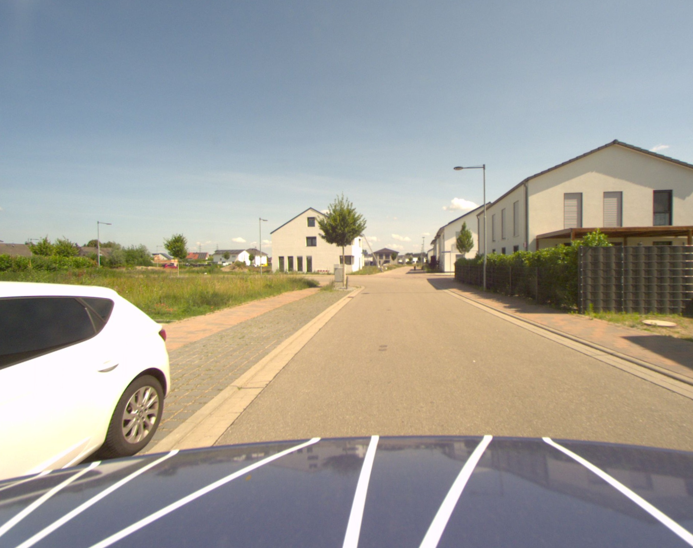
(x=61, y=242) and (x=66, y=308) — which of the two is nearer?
(x=66, y=308)

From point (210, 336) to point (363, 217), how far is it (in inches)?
629

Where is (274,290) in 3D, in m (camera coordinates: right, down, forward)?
(-3.97, 0.90, 18.72)

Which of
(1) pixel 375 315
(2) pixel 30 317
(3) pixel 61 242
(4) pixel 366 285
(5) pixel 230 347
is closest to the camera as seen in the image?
(2) pixel 30 317

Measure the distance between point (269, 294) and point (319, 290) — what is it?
4128 mm

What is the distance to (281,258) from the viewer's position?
50.2 meters

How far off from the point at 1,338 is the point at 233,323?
26.0 ft

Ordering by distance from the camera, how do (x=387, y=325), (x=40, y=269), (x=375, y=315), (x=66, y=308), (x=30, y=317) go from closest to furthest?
(x=30, y=317) < (x=66, y=308) < (x=387, y=325) < (x=375, y=315) < (x=40, y=269)

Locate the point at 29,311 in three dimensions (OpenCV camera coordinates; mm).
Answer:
(-2277, 264, 2609)

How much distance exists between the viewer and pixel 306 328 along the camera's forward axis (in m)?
9.15

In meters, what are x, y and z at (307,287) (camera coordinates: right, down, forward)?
(-2.61, 0.90, 22.64)

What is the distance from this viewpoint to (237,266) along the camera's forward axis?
2101 inches

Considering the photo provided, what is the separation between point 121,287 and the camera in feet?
72.2

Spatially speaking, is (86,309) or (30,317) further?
(86,309)

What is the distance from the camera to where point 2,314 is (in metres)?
2.35

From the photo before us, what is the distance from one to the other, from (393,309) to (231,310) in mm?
5923

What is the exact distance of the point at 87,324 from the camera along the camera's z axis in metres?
2.74

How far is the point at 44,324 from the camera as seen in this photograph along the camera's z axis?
245 cm

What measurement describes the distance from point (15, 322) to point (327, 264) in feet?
151

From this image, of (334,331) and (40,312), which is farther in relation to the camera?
(334,331)

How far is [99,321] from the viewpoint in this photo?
292cm

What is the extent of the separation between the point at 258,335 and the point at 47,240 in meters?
56.6

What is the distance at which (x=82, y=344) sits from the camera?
2601 mm
